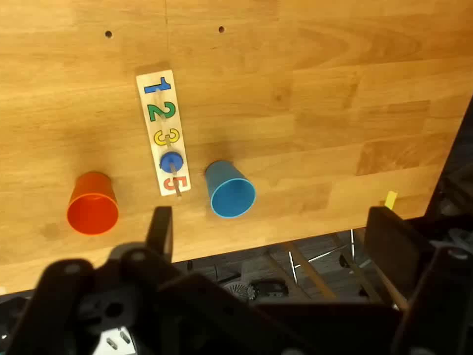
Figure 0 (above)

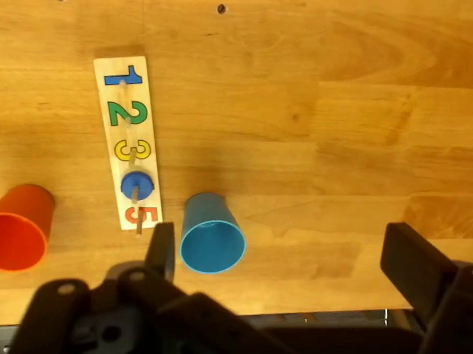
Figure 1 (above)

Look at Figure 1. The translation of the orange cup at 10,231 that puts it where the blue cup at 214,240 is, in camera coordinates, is 246 millimeters to the right, 14 millimeters down and 25 millimeters forward.
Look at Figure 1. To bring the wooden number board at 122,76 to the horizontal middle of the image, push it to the right.
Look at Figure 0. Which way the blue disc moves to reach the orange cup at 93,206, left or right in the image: left.
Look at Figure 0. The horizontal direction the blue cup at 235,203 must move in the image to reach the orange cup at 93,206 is left.
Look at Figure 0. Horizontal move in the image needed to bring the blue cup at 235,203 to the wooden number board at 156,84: left.
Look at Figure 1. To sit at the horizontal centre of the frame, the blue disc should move right.
